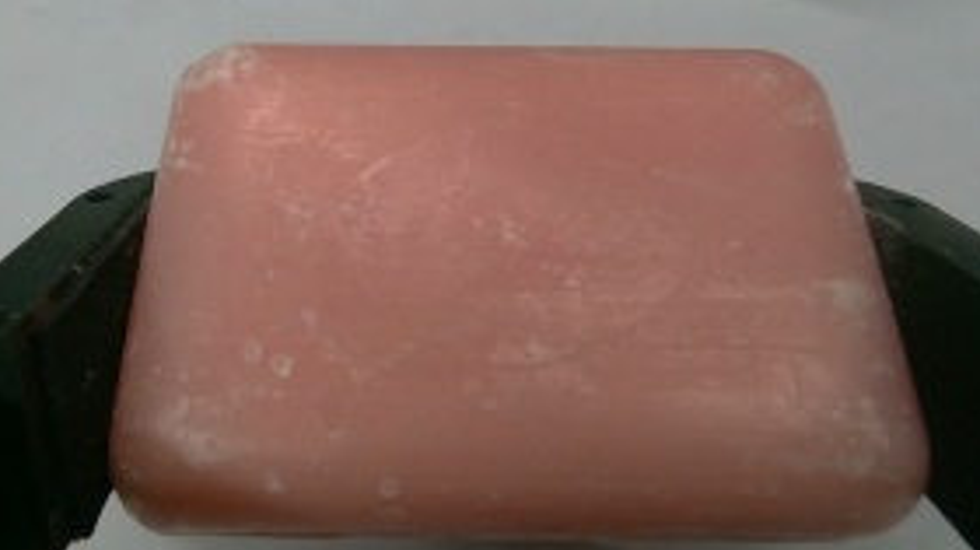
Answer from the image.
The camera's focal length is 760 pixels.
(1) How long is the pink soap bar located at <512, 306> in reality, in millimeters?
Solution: Approx. 72 millimeters.
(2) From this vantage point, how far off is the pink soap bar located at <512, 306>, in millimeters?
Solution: Approx. 71 millimeters.
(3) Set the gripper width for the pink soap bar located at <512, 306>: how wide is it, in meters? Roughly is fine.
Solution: Approx. 0.05 meters.
